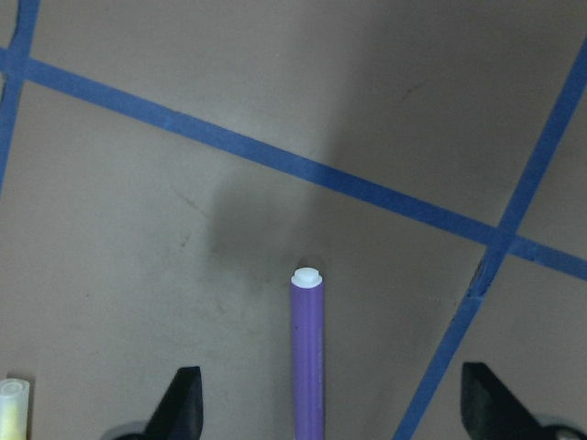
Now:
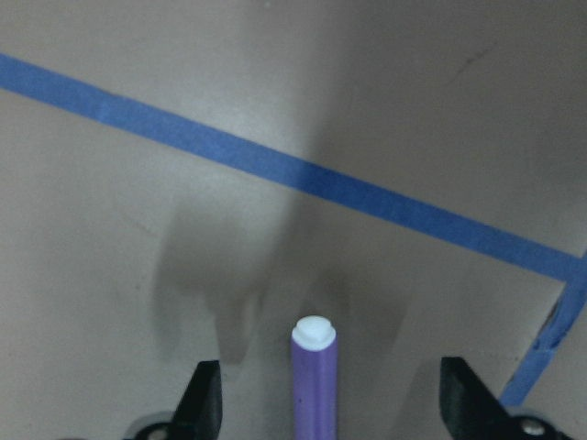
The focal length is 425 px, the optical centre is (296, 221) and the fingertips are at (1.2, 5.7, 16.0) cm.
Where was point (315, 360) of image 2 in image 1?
[307, 297]
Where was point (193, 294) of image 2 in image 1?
[224, 250]
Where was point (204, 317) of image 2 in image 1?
[233, 267]
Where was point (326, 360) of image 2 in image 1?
[315, 297]
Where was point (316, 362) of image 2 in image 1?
[308, 298]
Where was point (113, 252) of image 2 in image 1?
[167, 219]
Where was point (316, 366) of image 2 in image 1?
[308, 301]
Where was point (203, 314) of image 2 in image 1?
[232, 265]
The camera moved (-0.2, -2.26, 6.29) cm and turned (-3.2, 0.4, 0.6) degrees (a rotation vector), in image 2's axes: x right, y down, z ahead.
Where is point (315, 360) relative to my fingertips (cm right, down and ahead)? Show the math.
In image 1: (307, 297)
Lens distortion: small
With the camera's turn undone = (307, 297) rotated by (3.2, -0.4, -0.6) degrees = (305, 273)
Disparity in y = 273 - 360 = -87 px
Pixels from centre = 273 - 221 = 52 px
Depth = (focal length * move down - pixels from centre * move ahead) / disparity = (425 * (-2.26) - 52 * 6.29) / (-87) = (-960.5 - 327.08) / (-87) = -1287.58 / (-87) = 14.8 cm
Right of the camera = (x - centre x) * depth / focal length = (315 - 296) * 14.8 / 425 = 0.7 cm
Down from the camera = (y - centre y) * depth / focal length = (360 - 221) * 14.8 / 425 = 4.8 cm
Offset = (right, down, depth) - fingertips = (0.7, 4.8, 14.8) - (1.2, 5.7, 16.0) = (-0.5, -0.9, -1.2) cm
Is that point where the fingertips would close? maybe
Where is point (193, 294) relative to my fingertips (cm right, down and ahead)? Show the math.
In image 1: (224, 250)
Lens distortion: small
With the camera's turn undone = (224, 250) rotated by (3.2, -0.4, -0.6) degrees = (221, 227)
Disparity in y = 227 - 294 = -67 px
Pixels from centre = 227 - 221 = 6 px
Depth = (focal length * move down - pixels from centre * move ahead) / disparity = (425 * (-2.26) - 6 * 6.29) / (-67) = (-960.5 - 37.74) / (-67) = -998.24 / (-67) = 14.9 cm
Right of the camera = (x - centre x) * depth / focal length = (193 - 296) * 14.9 / 425 = -3.6 cm
Down from the camera = (y - centre y) * depth / focal length = (294 - 221) * 14.9 / 425 = 2.6 cm
Offset = (right, down, depth) - fingertips = (-3.6, 2.6, 14.9) - (1.2, 5.7, 16.0) = (-4.8, -3.1, -1.1) cm
Is that point where the fingertips would close? no
